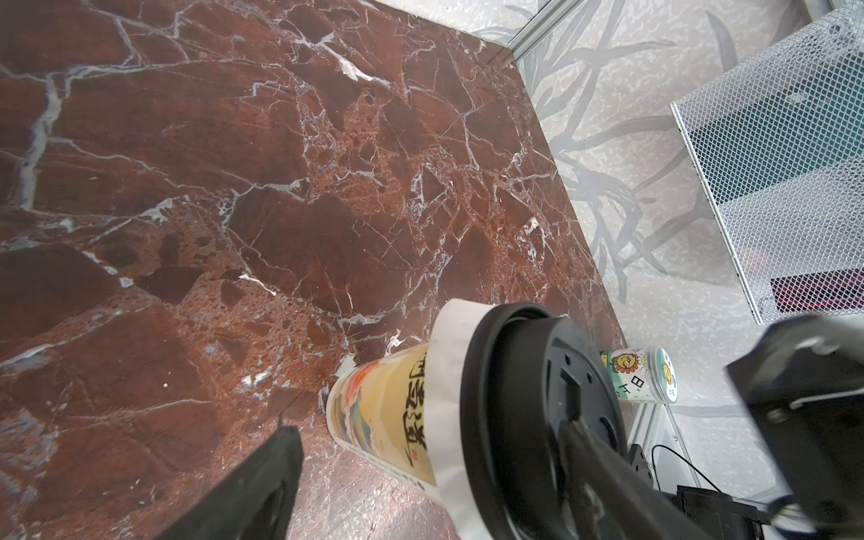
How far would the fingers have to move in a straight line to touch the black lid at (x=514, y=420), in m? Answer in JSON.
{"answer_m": 0.027}

